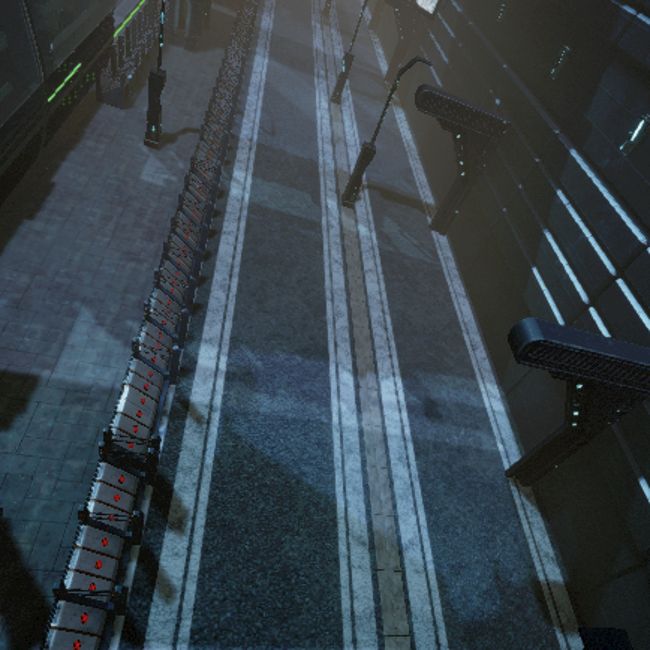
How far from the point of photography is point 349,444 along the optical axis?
11.7 m

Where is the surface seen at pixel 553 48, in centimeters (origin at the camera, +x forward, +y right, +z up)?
(1722, 777, 923)

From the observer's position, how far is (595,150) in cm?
1389

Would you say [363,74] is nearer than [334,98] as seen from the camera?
No

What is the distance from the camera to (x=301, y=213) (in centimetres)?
1876

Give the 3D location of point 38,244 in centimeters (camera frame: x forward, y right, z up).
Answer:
(1319, -752, 201)

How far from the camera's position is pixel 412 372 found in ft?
47.2

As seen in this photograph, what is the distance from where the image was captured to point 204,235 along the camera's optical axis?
1419cm

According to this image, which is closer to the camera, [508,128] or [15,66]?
[15,66]

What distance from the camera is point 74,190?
1527cm

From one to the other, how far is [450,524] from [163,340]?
8.15 m

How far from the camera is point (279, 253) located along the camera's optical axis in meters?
16.4

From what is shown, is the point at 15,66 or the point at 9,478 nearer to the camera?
the point at 9,478

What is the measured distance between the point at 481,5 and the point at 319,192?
12.5 m

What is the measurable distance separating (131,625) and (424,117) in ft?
90.3

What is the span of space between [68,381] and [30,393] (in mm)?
737

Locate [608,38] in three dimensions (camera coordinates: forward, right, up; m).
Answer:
(14.26, 8.00, 7.94)

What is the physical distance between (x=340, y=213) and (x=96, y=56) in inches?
419

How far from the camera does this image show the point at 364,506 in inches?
416

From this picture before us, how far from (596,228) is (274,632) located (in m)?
12.3

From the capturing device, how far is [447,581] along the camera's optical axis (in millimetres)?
9821

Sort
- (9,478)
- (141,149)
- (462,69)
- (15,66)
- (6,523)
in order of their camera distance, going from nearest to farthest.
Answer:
(6,523), (9,478), (15,66), (141,149), (462,69)

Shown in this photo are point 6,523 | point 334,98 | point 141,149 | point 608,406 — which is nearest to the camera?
point 6,523
